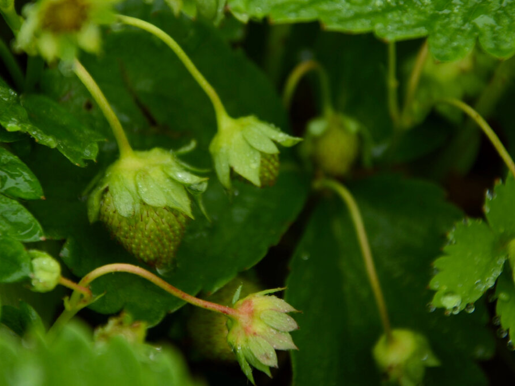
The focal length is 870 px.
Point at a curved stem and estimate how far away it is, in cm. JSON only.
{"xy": [138, 271], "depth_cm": 16.4}
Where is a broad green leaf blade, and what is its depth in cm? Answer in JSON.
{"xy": [173, 129], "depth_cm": 19.7}
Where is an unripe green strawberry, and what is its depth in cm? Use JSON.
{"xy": [146, 203], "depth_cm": 16.5}
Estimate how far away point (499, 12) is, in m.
0.17
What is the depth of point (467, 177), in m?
0.26
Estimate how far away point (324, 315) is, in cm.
19.9
